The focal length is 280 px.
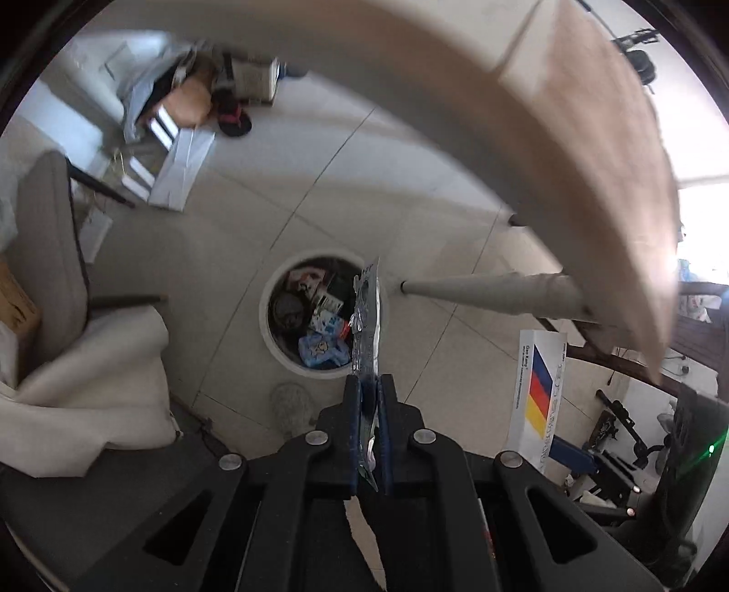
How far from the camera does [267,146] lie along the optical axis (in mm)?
712

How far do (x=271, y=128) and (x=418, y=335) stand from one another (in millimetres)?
823

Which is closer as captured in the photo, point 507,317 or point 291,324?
point 291,324

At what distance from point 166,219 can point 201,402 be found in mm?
564

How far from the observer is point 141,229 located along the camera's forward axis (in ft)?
2.04

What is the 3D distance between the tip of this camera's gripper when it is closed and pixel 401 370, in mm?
771

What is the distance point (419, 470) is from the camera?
0.07 m

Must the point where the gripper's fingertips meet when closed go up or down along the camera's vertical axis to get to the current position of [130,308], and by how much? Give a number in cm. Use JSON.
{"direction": "up", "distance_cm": 3.8}

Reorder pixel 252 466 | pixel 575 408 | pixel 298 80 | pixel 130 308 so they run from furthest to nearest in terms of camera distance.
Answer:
pixel 575 408 → pixel 298 80 → pixel 130 308 → pixel 252 466

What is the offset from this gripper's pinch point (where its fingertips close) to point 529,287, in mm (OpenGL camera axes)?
(245, 70, -243)

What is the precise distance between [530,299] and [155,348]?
0.81 metres

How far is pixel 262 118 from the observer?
0.69 meters

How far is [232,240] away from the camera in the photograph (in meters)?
0.71

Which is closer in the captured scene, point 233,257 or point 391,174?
point 233,257

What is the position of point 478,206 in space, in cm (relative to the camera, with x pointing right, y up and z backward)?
(40.8, 38.1, -92.2)

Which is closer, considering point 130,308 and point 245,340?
point 130,308

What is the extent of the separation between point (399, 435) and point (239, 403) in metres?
0.81

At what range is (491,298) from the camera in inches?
17.89

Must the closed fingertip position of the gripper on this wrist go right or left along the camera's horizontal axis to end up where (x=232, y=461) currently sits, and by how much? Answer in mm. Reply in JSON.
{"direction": "left", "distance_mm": 38}

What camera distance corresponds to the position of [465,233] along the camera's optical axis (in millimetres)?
912

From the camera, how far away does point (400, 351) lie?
87.2cm

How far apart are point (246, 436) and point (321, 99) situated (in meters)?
1.14

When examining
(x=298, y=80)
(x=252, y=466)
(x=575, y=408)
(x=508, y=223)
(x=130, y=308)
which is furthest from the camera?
(x=575, y=408)

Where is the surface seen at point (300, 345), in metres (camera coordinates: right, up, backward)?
(-0.140, -0.073, -0.561)

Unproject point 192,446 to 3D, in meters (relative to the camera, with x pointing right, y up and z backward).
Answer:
(-0.484, -0.377, -0.595)

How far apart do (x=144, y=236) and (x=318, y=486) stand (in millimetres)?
915

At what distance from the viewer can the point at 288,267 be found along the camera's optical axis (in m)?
0.52
